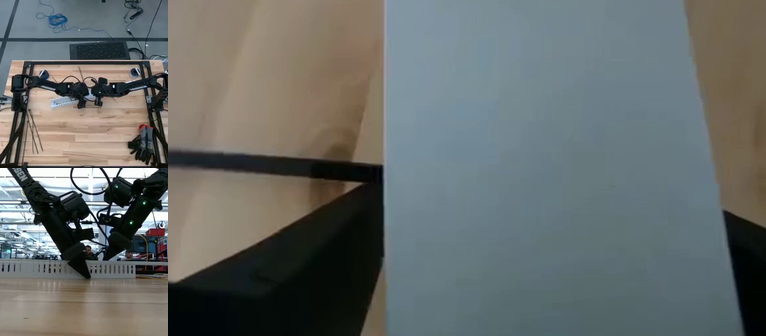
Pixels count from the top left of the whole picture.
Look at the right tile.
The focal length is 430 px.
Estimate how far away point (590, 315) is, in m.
0.066
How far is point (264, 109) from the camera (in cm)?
12.8
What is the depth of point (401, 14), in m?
0.079
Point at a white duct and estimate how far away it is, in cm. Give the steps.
Location: (544, 126)
Edge pixels: (384, 125), (706, 125)
Apparent size = 706 - 384 = 322 px
Real size ~ 5.5 cm
Distance = focal length * real size / apparent size = 430 * 5.5 / 322 = 7.3 cm
